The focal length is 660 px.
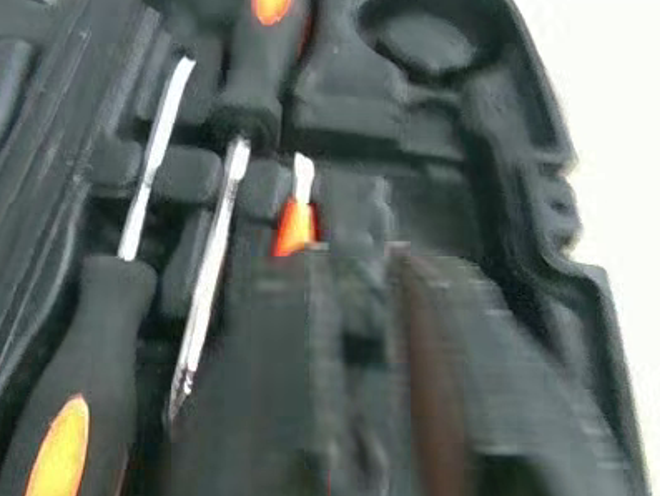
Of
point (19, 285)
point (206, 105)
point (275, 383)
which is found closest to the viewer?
point (275, 383)

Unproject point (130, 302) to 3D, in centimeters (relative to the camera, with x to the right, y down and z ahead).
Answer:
(-4.4, 1.2, 14.3)

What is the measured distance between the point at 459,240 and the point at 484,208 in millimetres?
13

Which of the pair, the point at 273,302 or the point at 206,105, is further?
the point at 206,105

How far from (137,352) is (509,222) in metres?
0.104

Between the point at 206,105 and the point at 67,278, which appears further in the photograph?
the point at 206,105

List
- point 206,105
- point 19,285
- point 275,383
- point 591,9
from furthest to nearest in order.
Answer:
1. point 591,9
2. point 206,105
3. point 19,285
4. point 275,383

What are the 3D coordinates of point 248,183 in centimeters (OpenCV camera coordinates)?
(-2.2, -1.7, 17.3)

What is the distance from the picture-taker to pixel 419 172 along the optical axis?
0.676 ft

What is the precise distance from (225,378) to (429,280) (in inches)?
1.14

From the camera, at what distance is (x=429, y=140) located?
211 millimetres

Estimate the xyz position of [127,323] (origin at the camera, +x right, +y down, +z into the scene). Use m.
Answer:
(-0.044, 0.016, 0.140)

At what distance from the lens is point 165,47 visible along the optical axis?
20.1 centimetres

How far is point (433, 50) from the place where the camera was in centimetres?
23.3

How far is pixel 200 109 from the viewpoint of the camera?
192 mm

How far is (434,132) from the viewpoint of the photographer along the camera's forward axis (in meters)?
0.214

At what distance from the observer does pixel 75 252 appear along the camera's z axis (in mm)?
150

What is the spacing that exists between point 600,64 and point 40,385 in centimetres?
23.5

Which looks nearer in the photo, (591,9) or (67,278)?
(67,278)

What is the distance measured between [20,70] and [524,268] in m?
0.150

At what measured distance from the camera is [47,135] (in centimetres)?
16.4

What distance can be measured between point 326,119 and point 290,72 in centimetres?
2.1

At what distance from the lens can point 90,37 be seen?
190 mm
